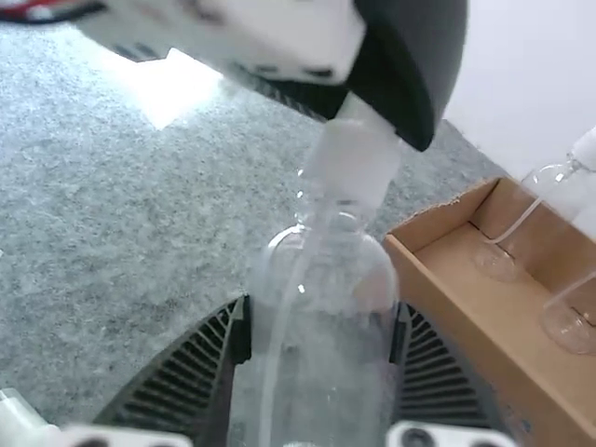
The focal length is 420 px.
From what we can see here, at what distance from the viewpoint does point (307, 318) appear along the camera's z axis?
115 mm

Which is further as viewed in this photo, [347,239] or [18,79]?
[18,79]

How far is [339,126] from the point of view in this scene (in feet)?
0.311

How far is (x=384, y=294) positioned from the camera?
0.119 metres

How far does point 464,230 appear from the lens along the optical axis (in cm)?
33.5

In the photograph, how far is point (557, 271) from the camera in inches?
11.95

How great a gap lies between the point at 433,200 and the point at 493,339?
0.163 metres

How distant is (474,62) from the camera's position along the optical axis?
0.427 m

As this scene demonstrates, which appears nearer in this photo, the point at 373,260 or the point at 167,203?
the point at 373,260

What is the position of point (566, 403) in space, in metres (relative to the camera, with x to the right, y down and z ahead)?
(0.123, 0.085, 0.198)

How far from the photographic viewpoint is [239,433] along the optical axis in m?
0.182

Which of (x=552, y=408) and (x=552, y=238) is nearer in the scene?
(x=552, y=408)

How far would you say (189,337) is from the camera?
10.5 cm

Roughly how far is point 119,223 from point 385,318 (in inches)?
7.36

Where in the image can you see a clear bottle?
[322, 279]

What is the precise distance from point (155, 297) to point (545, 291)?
27.4 cm

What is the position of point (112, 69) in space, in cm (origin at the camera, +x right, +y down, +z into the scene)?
(-15.9, -12.7, 34.4)

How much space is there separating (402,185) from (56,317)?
26.6 centimetres
